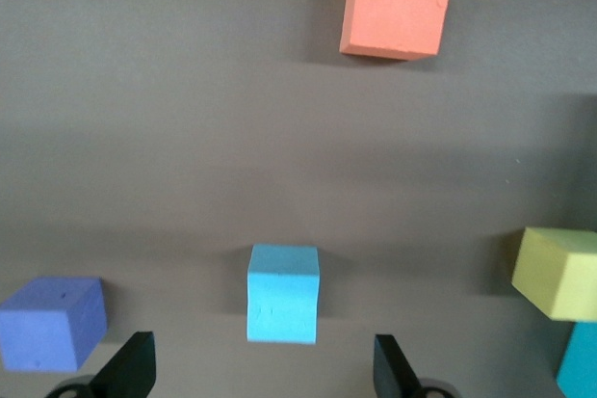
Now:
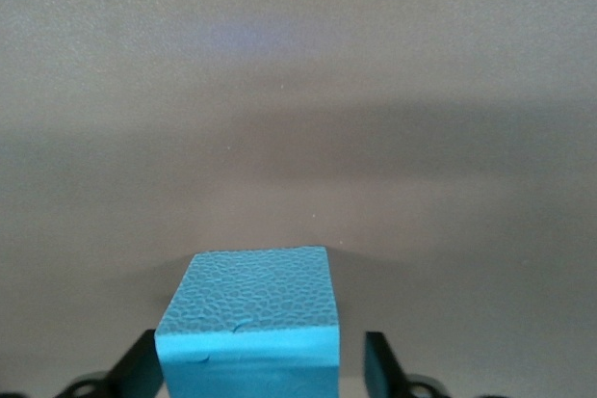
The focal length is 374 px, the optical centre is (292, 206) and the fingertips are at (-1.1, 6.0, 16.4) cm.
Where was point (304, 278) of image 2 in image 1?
[306, 259]
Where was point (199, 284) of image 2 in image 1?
[260, 257]
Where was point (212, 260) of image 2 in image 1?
[263, 248]
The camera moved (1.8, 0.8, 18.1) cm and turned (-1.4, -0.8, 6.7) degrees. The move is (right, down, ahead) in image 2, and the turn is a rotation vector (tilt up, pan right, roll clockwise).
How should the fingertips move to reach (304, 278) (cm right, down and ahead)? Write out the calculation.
In image 1: (306, 259)
Lens distortion: small
Without the rotation = (306, 259) rotated by (1.4, 0.8, -6.7) degrees = (317, 247)
Disparity in y = 247 − 278 = -31 px
Pixels from centre = 247 − 206 = 41 px
Depth = (focal length × move down − pixels from centre × move ahead) ÷ disparity = (374 × 0.8 − 41 × 18.1) ÷ (-31) = (299.2 − 742.1) ÷ (-31) = -442.9 ÷ (-31) = 14.3 cm
Right of the camera = (x − centre x) × depth ÷ focal length = (304 − 292) × 14.3 ÷ 374 = 0.5 cm
Down from the camera = (y − centre y) × depth ÷ focal length = (278 − 206) × 14.3 ÷ 374 = 2.8 cm
From the fingertips = (right, down, depth) − fingertips = (0.5, 2.8, 14.3) − (-1.1, 6.0, 16.4) = (1.6, -3.2, -2.1) cm
Between the fingers? no
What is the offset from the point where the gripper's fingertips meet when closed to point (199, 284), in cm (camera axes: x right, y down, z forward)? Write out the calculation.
In image 1: (260, 257)
Lens distortion: small
Without the rotation = (260, 257) rotated by (1.4, 0.8, -6.7) degrees = (271, 251)
Disparity in x = 271 − 199 = 72 px
Pixels from centre = 271 − 292 = -21 px
Depth = (focal length × move right − pixels from centre × move ahead) ÷ disparity = (374 × 1.8 − (-21) × 18.1) ÷ 72 = (673.2 − (-380.1)) ÷ 72 = 1053.3 ÷ 72 = 14.6 cm
Right of the camera = (x − centre x) × depth ÷ focal length = (199 − 292) × 14.6 ÷ 374 = -3.6 cm
Down from the camera = (y − centre y) × depth ÷ focal length = (284 − 206) × 14.6 ÷ 374 = 3.0 cm
From the fingertips = (right, down, depth) − fingertips = (-3.6, 3.0, 14.6) − (-1.1, 6.0, 16.4) = (-2.5, -3.0, -1.8) cm
Between the fingers? no
